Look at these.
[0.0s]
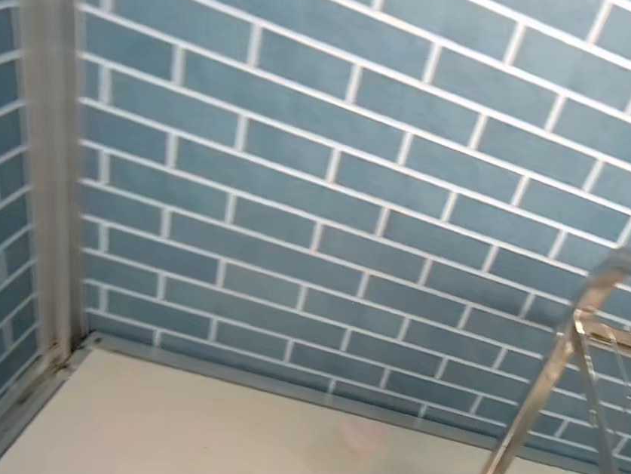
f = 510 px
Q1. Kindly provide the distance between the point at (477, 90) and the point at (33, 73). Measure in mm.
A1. around 401 millimeters

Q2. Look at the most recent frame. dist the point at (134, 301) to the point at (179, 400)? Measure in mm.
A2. around 125 millimeters

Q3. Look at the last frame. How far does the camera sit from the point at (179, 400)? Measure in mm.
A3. around 624 millimeters

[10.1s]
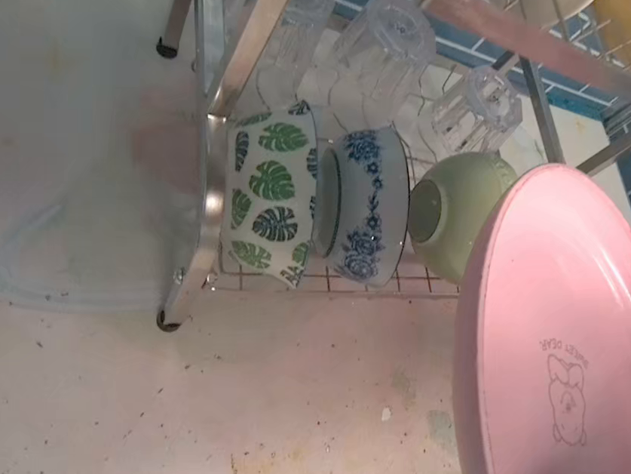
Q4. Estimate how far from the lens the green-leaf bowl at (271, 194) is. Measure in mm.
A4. around 326 millimeters

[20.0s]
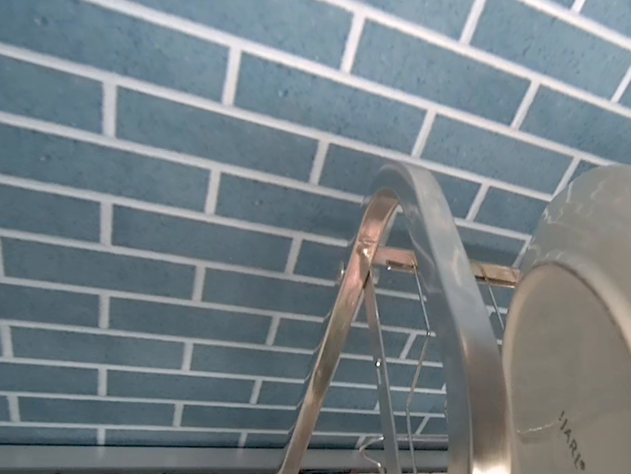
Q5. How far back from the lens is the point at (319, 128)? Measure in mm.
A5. around 351 millimeters

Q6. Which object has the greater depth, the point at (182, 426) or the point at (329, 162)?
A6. the point at (182, 426)

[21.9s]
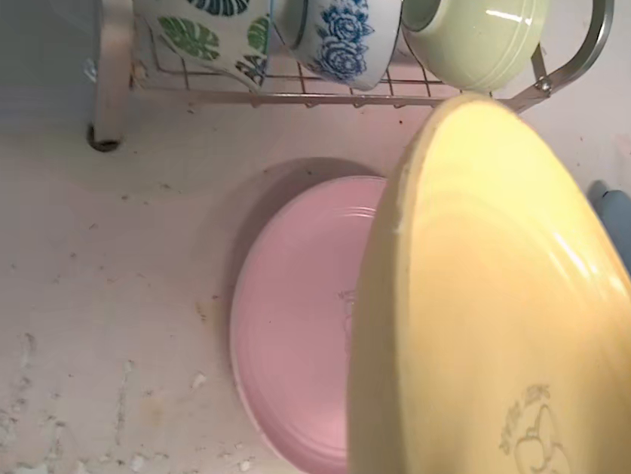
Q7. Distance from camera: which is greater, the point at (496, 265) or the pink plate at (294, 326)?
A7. the pink plate at (294, 326)

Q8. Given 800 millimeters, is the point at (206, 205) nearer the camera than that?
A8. yes

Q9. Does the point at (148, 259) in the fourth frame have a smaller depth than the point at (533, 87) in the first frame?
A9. yes

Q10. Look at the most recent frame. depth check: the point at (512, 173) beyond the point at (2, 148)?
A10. no

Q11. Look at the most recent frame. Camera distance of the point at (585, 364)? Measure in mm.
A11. around 168 millimeters

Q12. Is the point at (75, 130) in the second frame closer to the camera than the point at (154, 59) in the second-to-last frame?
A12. no

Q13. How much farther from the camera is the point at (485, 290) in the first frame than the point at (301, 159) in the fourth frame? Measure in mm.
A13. 167 millimeters

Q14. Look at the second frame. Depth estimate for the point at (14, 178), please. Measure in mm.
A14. around 420 millimeters

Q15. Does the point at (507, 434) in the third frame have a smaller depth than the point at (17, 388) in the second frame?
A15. yes

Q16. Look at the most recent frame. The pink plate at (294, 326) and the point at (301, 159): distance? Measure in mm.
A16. around 111 millimeters

